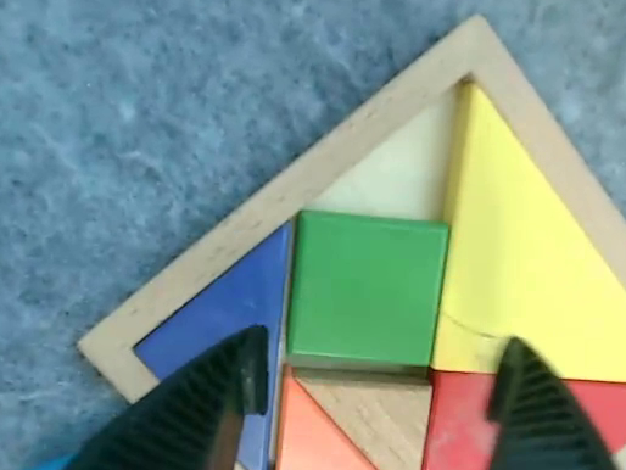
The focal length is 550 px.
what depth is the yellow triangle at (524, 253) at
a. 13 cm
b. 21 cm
a
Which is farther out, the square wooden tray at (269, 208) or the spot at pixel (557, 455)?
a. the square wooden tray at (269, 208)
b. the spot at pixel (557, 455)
a
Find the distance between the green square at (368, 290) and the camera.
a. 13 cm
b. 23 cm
a
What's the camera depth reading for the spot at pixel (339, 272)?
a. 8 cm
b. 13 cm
b
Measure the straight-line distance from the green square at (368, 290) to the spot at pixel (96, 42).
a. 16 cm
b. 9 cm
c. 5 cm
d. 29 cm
b
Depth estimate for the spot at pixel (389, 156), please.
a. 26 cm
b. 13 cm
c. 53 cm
b
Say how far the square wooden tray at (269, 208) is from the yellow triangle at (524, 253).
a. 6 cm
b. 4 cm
a
